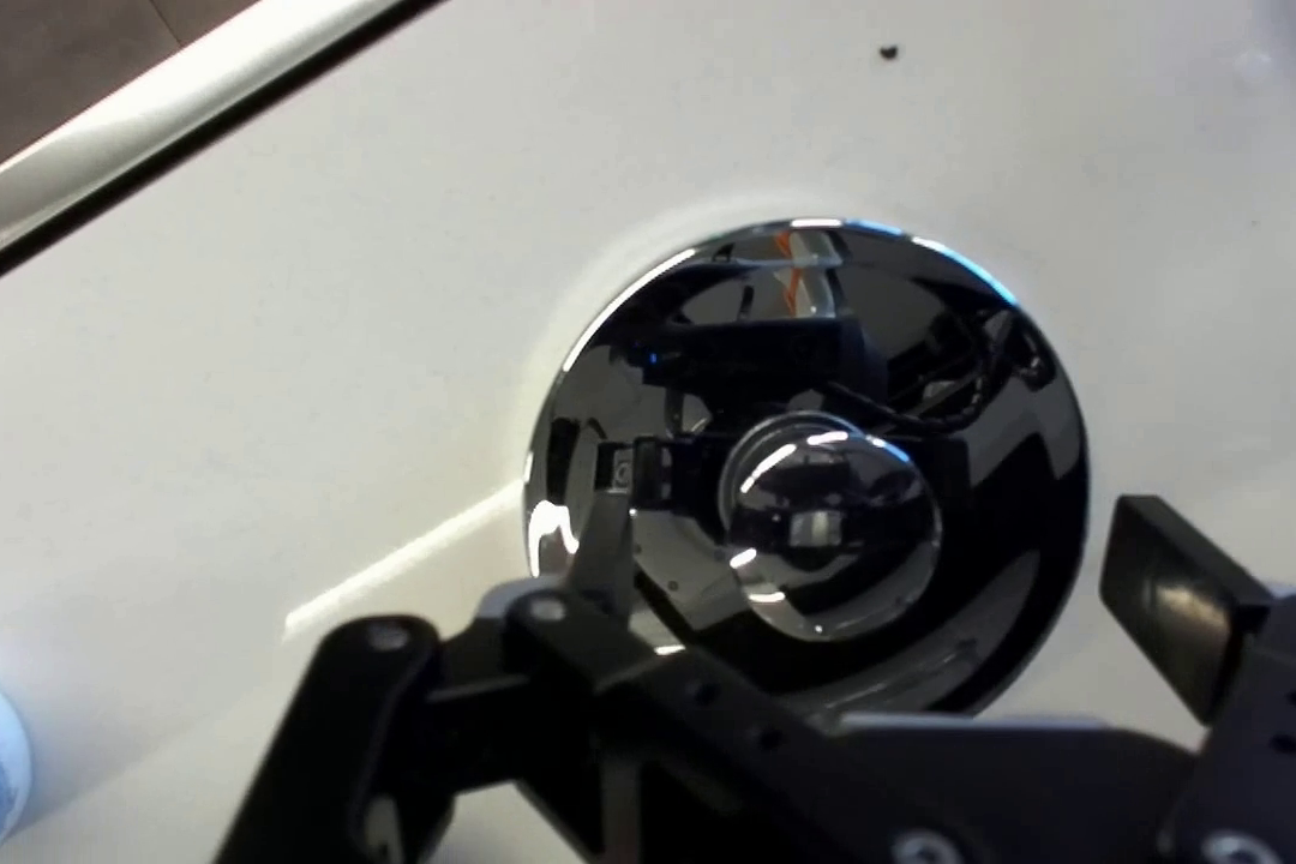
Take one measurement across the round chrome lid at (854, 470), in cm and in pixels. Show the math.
Actual size ≈ 12.9 cm
Endpoints: (573, 353), (1078, 564)
Size in pixels = √((1078 - 573)² + (564 - 353)²) = 547 px
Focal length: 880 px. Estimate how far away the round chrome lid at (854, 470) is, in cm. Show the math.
Depth = focal length · actual size / size in pixels = 880 · 12.9 / 547 = 20.8 cm
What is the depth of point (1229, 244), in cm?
20.4
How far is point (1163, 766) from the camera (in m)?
0.088
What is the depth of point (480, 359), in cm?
19.9
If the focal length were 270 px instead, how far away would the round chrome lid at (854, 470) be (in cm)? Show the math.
Depth = focal length · actual size / size in pixels = 270 · 12.9 / 547 = 6.4 cm
